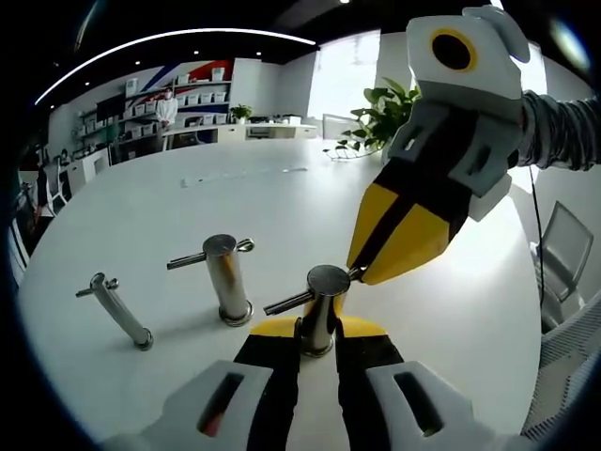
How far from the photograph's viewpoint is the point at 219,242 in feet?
0.321

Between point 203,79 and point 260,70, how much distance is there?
1.524 metres

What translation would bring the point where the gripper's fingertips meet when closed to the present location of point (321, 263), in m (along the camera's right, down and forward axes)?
(0.005, -0.025, 0.076)

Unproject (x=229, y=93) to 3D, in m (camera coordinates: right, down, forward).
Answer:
(-2.050, -3.358, 3.755)

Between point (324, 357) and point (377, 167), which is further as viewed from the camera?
point (377, 167)

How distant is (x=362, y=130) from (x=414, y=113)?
59.3cm

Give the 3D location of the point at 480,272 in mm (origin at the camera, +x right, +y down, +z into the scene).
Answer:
(233, 60, 198)

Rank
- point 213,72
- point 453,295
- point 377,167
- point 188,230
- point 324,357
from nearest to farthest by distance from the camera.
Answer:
point 324,357 < point 453,295 < point 188,230 < point 377,167 < point 213,72

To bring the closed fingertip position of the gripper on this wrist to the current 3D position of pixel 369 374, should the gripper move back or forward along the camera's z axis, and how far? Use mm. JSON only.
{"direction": "back", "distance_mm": 63}

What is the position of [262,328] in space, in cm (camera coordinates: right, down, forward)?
(-2.4, 4.8, 8.6)

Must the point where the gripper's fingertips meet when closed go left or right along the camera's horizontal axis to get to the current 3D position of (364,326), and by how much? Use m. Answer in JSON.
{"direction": "right", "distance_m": 0.023}

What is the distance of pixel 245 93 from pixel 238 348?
5.512 metres

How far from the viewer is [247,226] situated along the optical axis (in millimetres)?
232

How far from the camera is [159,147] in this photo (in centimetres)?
296.3

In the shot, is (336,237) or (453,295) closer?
(453,295)

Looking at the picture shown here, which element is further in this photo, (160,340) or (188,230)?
(188,230)

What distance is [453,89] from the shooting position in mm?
75

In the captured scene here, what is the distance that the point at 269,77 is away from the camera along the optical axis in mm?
4086

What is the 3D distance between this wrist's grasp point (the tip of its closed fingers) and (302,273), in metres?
0.065

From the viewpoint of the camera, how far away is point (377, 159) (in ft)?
2.640

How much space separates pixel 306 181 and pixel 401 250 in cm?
33.5

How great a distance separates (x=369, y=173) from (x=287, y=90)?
16.433ft

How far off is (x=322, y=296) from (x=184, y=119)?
17.385 feet

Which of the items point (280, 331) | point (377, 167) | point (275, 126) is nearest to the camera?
point (280, 331)

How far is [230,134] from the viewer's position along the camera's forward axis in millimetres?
2367

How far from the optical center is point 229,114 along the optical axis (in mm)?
3974

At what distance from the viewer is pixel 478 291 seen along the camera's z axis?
167 mm
